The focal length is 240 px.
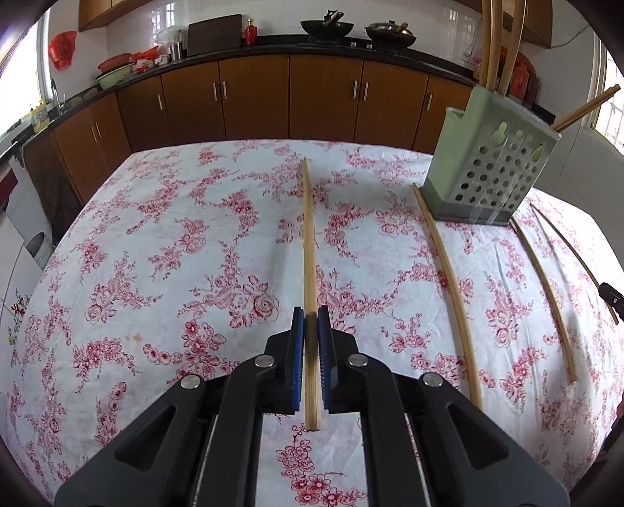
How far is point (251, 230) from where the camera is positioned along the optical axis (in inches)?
7.74

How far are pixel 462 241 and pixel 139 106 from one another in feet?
5.609

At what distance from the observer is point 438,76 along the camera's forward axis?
91.6cm

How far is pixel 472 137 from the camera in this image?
14.9 cm

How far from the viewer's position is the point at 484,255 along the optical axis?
19.4cm

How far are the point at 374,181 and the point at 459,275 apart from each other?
137 mm

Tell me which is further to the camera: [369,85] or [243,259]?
[369,85]

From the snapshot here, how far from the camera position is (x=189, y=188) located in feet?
0.768

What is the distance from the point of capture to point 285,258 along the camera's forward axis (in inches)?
7.07

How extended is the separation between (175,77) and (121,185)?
3.997 ft

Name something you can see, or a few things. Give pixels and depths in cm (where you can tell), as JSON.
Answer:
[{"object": "table", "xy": [156, 253], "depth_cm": 17.4}, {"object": "pale green perforated utensil holder", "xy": [489, 172], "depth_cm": 17.3}, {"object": "long bamboo chopstick", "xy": [307, 234]}]

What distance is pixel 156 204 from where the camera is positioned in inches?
8.51

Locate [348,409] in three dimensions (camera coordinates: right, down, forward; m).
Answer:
(0.013, 0.052, 0.068)

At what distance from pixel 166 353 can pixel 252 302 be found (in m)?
0.069

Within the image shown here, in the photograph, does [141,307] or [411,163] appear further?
[411,163]

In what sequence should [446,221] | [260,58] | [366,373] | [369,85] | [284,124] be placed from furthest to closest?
1. [284,124]
2. [369,85]
3. [260,58]
4. [446,221]
5. [366,373]

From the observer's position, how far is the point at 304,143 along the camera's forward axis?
0.303 metres

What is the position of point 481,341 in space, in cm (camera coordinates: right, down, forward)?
(12.6, 6.5, 13.8)
